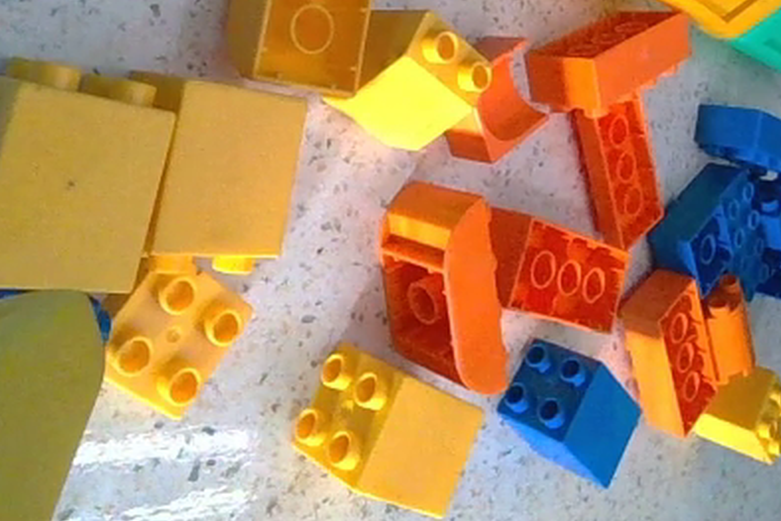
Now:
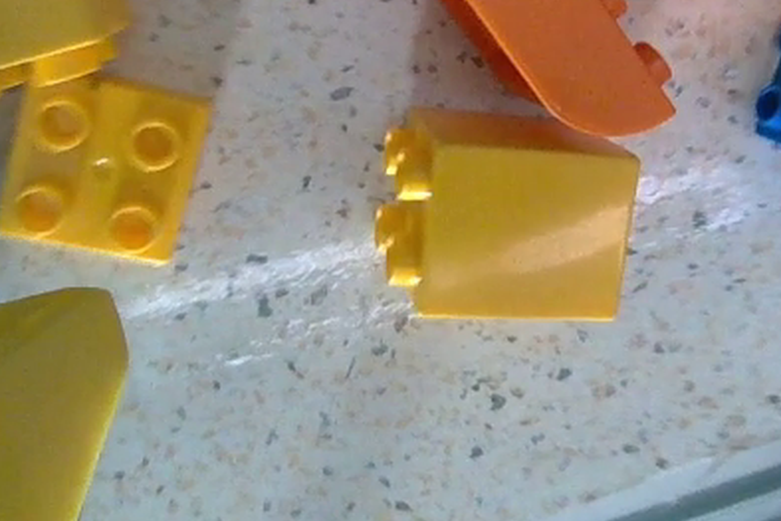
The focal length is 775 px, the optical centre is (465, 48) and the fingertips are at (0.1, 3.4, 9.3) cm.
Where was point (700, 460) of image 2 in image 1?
out of view
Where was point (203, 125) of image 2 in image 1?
[245, 320]
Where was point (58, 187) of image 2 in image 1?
[150, 340]
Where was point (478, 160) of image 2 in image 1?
[419, 390]
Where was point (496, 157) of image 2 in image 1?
[427, 391]
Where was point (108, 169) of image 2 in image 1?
[176, 335]
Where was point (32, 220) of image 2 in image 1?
[129, 362]
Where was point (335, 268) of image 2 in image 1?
[252, 450]
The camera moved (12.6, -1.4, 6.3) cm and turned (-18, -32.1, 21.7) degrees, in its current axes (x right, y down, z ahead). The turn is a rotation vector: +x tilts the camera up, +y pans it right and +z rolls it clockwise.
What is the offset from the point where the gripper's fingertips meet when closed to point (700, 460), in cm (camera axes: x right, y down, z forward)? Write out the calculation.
Match in image 1: out of view, so can't triangulate
Depth ≈ 19.0 cm
Right of the camera = (x − centre x) × depth / focal length = (700 − 465) × 19.0 / 775 = 5.8 cm
Down from the camera = (y − centre y) × depth / focal length = (460 − 48) × 19.0 / 775 = 10.1 cm
Offset = (right, down, depth) − fingertips = (5.8, 10.1, 19.0) − (0.1, 3.4, 9.3) = (5.7, 6.7, 9.7) cm
Between the fingers? no
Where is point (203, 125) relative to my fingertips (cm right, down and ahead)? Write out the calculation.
Match in image 1: (245, 320)
Lens distortion: small
Corrected for the turn = (245, 320) rotated by (18, 32.1, -21.7) degrees = (752, 46)
Parallax in x = 752 − 203 = 549 px
Pixels from centre = 752 − 465 = 287 px
Depth = (focal length × move right − pixels from centre × move ahead) / parallax = (775 × 12.6 − 287 × 6.3) / 549 = (9765 − 1808.1) / 549 = 7956.9 / 549 = 14.5 cm
Right of the camera = (x − centre x) × depth / focal length = (203 − 465) × 14.5 / 775 = -4.9 cm
Down from the camera = (y − centre y) × depth / focal length = (125 − 48) × 14.5 / 775 = 1.4 cm
Offset = (right, down, depth) − fingertips = (-4.9, 1.4, 14.5) − (0.1, 3.4, 9.3) = (-5.0, -2.0, 5.2) cm
Between the fingers? no
